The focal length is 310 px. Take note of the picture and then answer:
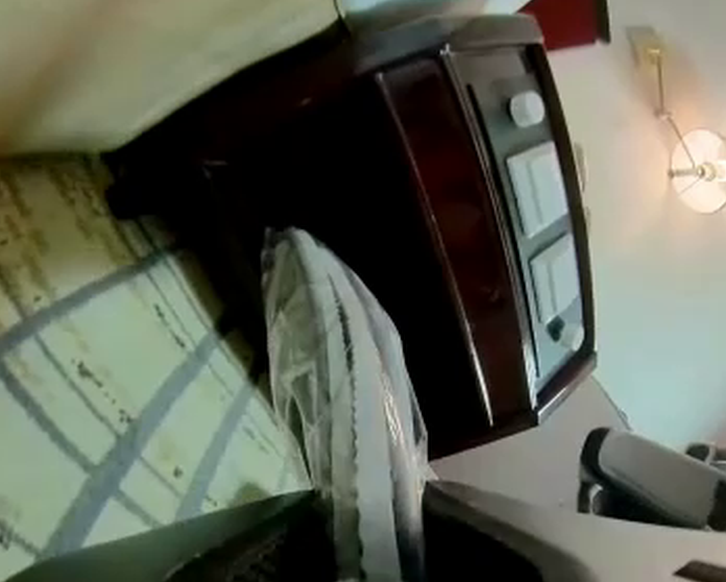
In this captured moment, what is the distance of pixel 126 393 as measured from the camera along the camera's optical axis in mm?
235

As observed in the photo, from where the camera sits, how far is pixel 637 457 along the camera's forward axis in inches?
4.28

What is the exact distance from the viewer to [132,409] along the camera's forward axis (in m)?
0.234

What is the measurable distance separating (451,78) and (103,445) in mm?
430

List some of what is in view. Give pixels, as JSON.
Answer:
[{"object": "wrapped slipper", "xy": [339, 405]}]

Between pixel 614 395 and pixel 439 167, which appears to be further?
pixel 614 395

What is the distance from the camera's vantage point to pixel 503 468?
2.170ft

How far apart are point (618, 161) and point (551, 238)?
0.711 meters

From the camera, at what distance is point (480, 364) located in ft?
1.184

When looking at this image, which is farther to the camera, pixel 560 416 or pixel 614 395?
pixel 614 395

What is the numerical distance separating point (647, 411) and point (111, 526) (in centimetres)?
178.4

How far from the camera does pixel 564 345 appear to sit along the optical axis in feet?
1.222

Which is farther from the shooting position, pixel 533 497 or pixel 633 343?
pixel 633 343

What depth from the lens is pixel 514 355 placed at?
358 millimetres

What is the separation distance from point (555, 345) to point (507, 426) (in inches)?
5.17

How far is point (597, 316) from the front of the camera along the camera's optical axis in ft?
2.965

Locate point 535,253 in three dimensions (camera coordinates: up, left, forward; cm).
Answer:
(4.6, -19.6, 33.6)

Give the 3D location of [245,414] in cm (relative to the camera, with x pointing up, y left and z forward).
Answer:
(-16.1, 15.7, 38.6)
